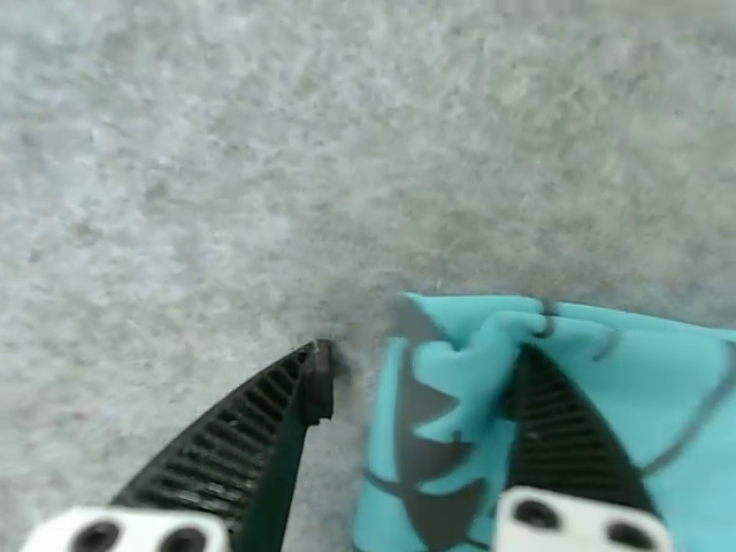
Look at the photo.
Which is farther from the spot the photo was taken from, the point at [81, 419] or the point at [248, 480]? Answer in a sentence.
Of the two, the point at [81, 419] and the point at [248, 480], the farther is the point at [81, 419].
How far into the scene is the point at [643, 438], counting from the camera? [centimeters] Answer in a sentence.
Along the camera's viewing axis, the point at [643, 438] is 11.7 cm out.
In this image, is the point at [484, 214] over 4.8 cm away from the camera? (Y/N)
Y
Please give distance of the point at [484, 214] from the point at [359, 270]. [centimeters] Answer in a sentence.
The 3D distance between the point at [484, 214] and the point at [359, 270] comes to 3.0 cm.
Roughly how far is the point at [81, 419] from the point at [465, 270] in the actual scene? [centimeters] Answer in a sentence.
The distance from the point at [81, 419] to the point at [465, 270] is 9.4 cm.
